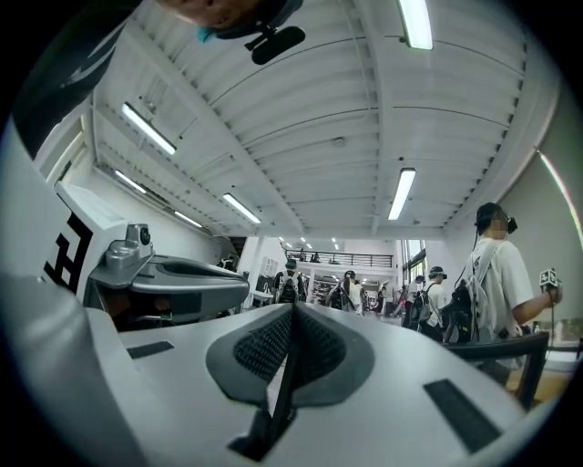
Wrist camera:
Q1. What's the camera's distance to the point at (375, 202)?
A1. Around 236.0 cm

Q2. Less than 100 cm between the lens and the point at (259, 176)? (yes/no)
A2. No

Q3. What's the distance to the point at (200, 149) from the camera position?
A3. Around 198.4 cm

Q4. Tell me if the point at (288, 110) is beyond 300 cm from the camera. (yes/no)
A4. No

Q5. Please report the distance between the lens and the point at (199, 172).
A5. Around 258.2 cm

